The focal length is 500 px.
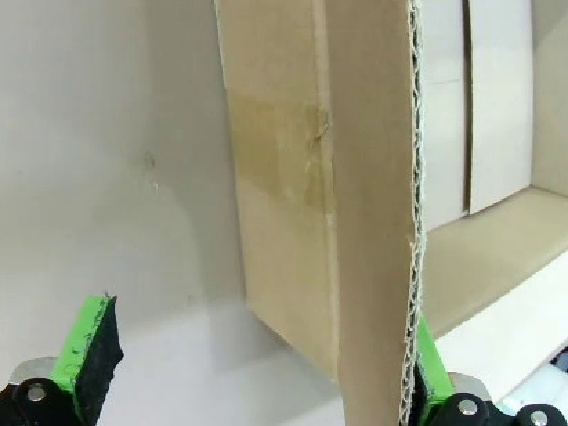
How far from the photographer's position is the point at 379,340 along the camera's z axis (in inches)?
5.03

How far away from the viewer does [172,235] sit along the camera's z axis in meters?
0.297

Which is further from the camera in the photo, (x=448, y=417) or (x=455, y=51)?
(x=455, y=51)

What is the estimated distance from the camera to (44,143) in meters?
0.244

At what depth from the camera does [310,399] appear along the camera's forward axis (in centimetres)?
39.1

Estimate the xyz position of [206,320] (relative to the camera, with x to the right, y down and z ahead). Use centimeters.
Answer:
(-5.1, 7.1, 32.2)

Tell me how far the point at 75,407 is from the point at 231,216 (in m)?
0.226

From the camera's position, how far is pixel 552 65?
387mm

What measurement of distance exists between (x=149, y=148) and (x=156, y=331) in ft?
0.377

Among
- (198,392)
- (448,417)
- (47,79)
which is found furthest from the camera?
(198,392)

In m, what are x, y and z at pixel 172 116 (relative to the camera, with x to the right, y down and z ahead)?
(-0.065, -0.057, 0.283)

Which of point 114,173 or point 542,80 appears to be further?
point 542,80

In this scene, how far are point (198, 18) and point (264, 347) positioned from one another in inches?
9.05

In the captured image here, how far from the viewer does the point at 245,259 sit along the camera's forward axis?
1.060ft

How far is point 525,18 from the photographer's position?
387 millimetres

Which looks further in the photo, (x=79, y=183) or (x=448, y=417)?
(x=79, y=183)

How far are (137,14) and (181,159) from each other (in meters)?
0.090

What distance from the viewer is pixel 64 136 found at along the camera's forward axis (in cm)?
24.9

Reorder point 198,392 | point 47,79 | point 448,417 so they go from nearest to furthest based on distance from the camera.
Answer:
point 448,417
point 47,79
point 198,392

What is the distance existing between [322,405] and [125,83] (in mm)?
299

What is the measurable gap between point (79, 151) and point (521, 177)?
0.375 m

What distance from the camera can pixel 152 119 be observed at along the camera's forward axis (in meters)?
0.277

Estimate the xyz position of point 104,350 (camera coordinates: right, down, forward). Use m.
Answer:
(-0.049, 0.038, 0.127)
